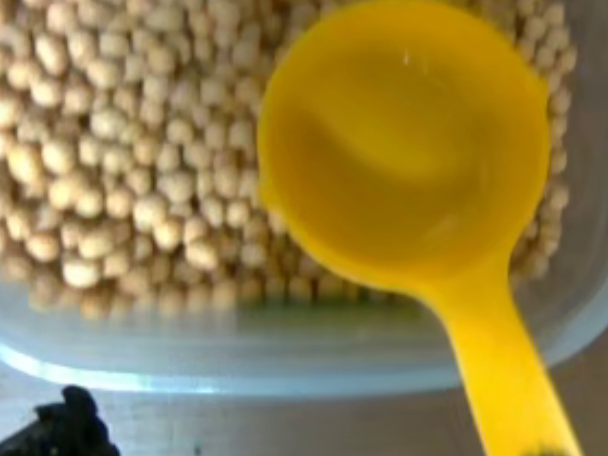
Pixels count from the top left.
measured distance the surface at 528,415 to the surface at 497,57: 3.2 in
distance the surface at 134,238 to the surface at 325,103: 2.1 in
sensor-to-surface at 349,241 distance: 6.2 in
measured depth of the surface at 528,415: 6.1 in
